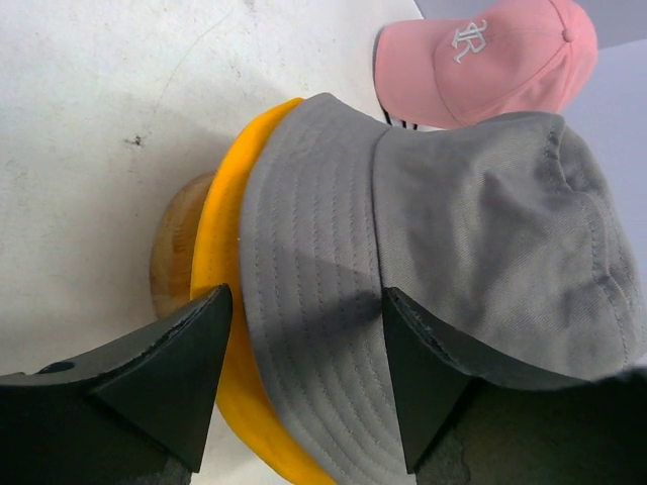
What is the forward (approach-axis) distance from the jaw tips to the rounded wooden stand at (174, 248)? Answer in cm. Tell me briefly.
6.6 cm in the pointing direction.

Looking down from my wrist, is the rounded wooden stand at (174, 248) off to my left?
Yes

